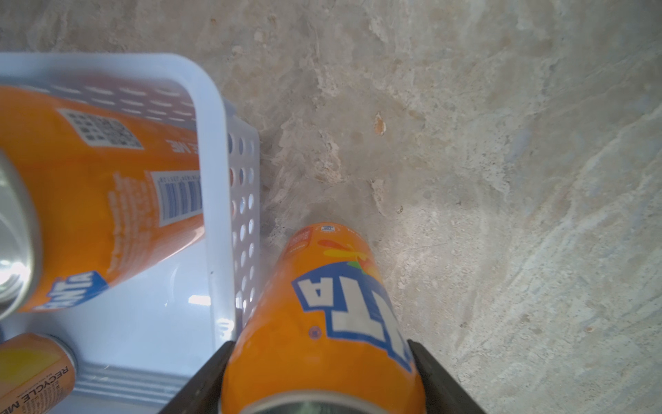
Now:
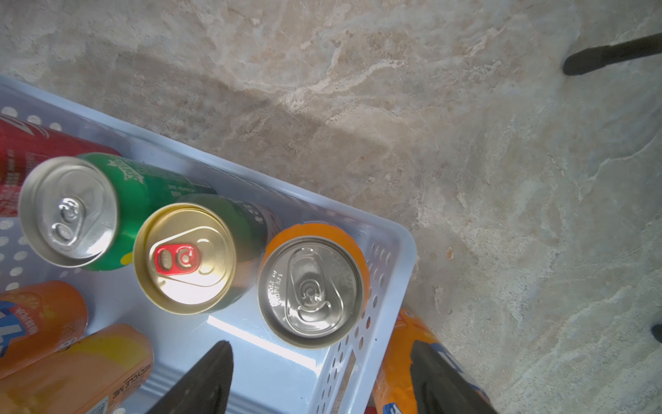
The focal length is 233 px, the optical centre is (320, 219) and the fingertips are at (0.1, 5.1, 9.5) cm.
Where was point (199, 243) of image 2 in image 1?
out of view
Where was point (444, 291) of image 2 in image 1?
[385, 182]
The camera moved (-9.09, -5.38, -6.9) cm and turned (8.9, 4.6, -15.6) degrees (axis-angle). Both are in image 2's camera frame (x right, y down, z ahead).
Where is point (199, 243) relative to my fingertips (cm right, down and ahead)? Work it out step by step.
Match in image 1: out of view, so can't triangulate
Depth ≈ 12.2 cm
Right of the camera = (x − centre x) × depth / focal length = (199 − 320) × 12.2 / 233 = -6.3 cm
Down from the camera = (y − centre y) × depth / focal length = (243 − 219) × 12.2 / 233 = 1.3 cm
Offset = (right, down, depth) − fingertips = (-6.3, 1.3, 12.2) − (0.1, 5.1, 9.5) = (-6.4, -3.8, 2.7) cm
Between the fingers? no
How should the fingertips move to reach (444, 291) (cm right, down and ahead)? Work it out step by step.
Match in image 1: (385, 182)
Lens distortion: small
With the camera's turn undone = (385, 182) rotated by (-8.9, -4.6, 15.6) degrees = (368, 234)
Disparity in x = 368 − 444 = -76 px
Pixels from centre = 368 − 320 = 48 px
Depth = (focal length × move right − pixels from centre × move ahead) / disparity = (233 × (-9.09) − 48 × (-6.9)) / (-76) = (-2117.97 − (-331.2)) / (-76) = -1786.77 / (-76) = 23.5 cm
Right of the camera ≈ 12.5 cm
Down from the camera ≈ 6.8 cm
Offset = (right, down, depth) − fingertips = (12.5, 6.8, 23.5) − (0.1, 5.1, 9.5) = (12.4, 1.7, 14.0) cm
Between the fingers? no
